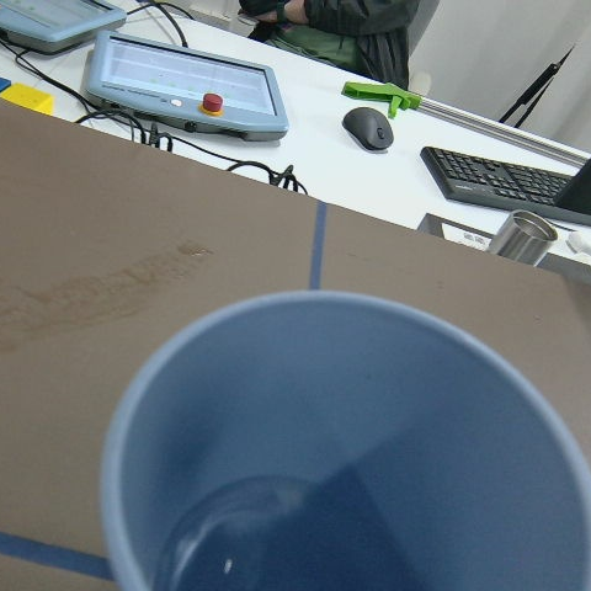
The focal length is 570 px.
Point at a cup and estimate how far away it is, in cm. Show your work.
Pixel: (525, 237)
Endpoints: (501, 225), (545, 255)
Span in pixels = √((545 - 501)² + (255 - 225)²) = 53 px
True span ≈ 5.7 cm
Distance = focal length · true span / span in pixels = 570 · 5.7 / 53 = 61.3 cm
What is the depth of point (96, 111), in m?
0.767
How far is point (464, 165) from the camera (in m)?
0.953
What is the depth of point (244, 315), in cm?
17.3
